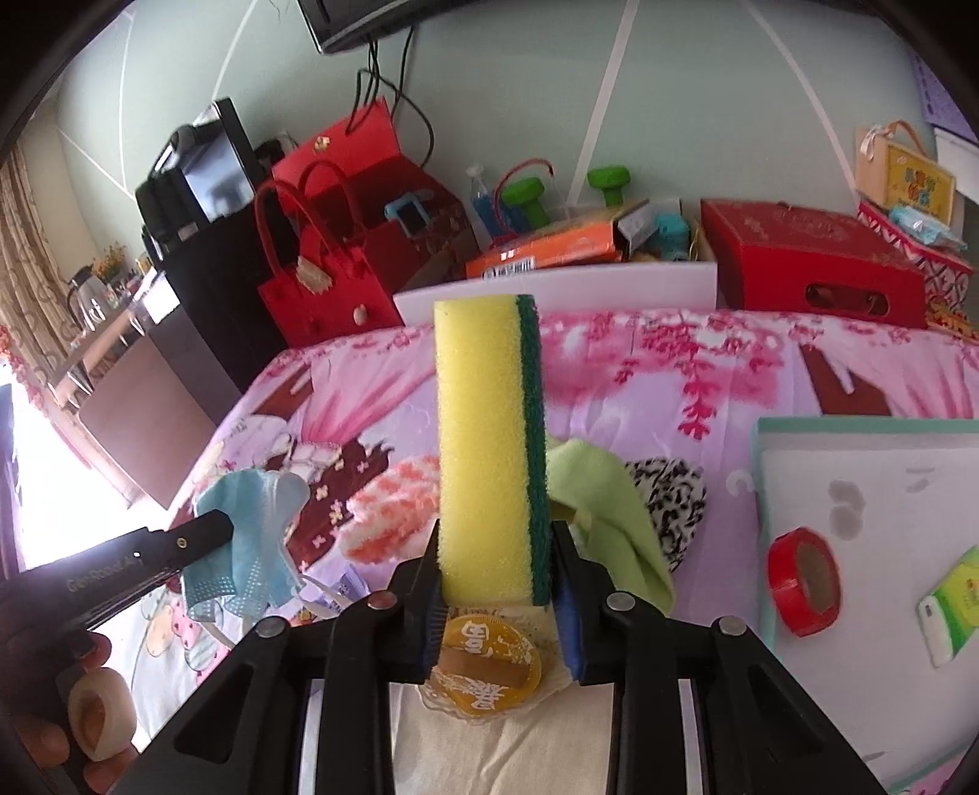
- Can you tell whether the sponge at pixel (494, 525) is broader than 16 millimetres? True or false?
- true
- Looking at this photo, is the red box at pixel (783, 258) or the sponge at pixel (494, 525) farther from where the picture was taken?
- the red box
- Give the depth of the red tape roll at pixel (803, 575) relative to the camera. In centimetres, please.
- 11.6 centimetres
